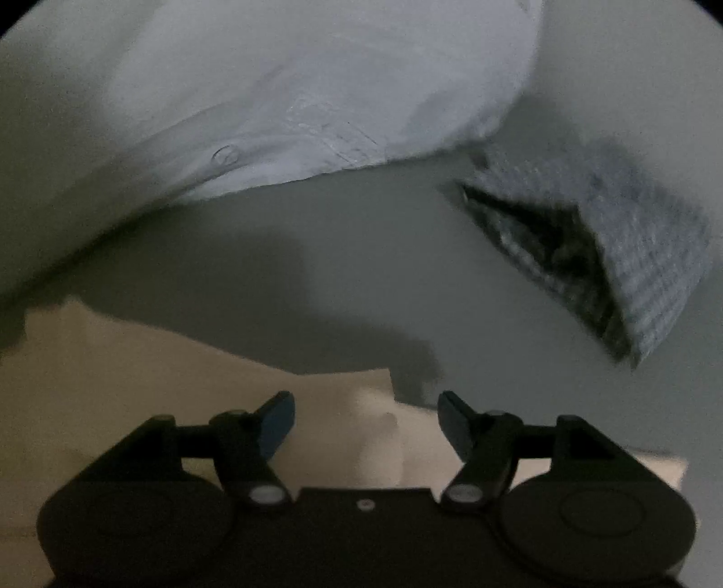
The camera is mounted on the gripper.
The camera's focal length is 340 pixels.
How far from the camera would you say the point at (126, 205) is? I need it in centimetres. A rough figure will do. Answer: 28 centimetres
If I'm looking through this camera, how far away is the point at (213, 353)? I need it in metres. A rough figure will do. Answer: 0.20 metres
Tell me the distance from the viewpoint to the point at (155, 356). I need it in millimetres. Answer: 202 millimetres
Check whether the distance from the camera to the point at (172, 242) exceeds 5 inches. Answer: yes
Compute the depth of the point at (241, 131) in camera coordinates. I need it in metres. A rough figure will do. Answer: 0.29 metres
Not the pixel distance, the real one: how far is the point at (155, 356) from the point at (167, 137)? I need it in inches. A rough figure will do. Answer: 8 inches
